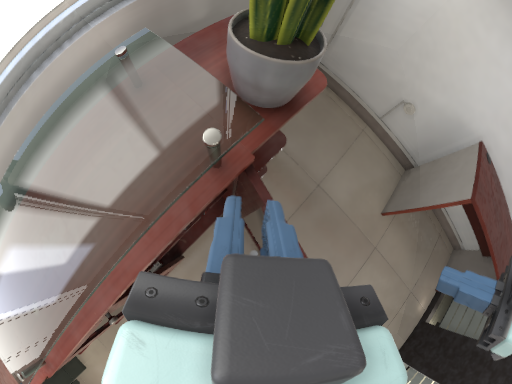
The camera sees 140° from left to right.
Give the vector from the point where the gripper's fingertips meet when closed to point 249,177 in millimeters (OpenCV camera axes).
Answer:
(-8, -41, 199)

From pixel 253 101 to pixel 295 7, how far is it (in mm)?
179

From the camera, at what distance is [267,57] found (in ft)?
0.724

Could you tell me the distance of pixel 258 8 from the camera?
18.3 cm

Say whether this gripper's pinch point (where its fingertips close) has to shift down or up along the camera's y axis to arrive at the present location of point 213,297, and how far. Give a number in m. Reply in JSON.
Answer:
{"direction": "down", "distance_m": 0.018}

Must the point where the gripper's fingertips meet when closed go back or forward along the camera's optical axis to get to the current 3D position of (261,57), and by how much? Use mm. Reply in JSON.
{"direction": "forward", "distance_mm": 64}

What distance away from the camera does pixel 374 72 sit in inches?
39.91

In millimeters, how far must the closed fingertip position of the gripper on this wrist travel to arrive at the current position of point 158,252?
216

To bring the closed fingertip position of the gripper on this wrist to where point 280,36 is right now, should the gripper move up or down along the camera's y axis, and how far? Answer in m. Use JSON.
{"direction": "up", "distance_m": 0.226}

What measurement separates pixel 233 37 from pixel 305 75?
0.373 feet

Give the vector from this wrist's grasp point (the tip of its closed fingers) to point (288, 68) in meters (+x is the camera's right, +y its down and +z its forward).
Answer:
(0.045, -0.176, 0.078)

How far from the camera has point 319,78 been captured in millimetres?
389

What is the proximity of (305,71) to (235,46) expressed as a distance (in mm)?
101

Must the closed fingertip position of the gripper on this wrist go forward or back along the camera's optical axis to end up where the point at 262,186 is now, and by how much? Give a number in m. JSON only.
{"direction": "forward", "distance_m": 0.200}

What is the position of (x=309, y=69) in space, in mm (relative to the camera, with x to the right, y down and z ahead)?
(74, -170, 250)

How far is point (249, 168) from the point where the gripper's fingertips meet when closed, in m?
0.210

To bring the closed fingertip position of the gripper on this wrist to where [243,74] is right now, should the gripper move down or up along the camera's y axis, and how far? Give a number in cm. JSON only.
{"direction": "up", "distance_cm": 18.5}

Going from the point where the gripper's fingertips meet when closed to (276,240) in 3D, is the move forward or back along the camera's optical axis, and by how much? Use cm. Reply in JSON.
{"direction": "back", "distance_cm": 4.6}

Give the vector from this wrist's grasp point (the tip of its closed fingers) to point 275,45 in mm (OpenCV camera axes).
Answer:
(30, -221, 84)

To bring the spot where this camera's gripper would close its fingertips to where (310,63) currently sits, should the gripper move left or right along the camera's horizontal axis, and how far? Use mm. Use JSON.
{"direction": "right", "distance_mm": 75}
